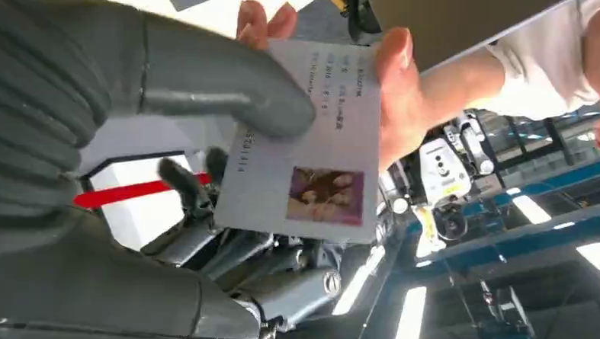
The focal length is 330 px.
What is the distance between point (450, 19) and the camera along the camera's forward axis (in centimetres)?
24.1

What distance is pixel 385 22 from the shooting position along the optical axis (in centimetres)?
27.1

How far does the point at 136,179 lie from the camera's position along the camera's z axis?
2502 millimetres

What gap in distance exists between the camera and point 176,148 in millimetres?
2724

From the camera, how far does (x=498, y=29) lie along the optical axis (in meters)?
0.22

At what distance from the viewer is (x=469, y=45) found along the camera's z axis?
0.758ft

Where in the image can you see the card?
[309, 141]

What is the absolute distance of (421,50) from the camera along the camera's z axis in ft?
0.82

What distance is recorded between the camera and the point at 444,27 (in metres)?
0.24
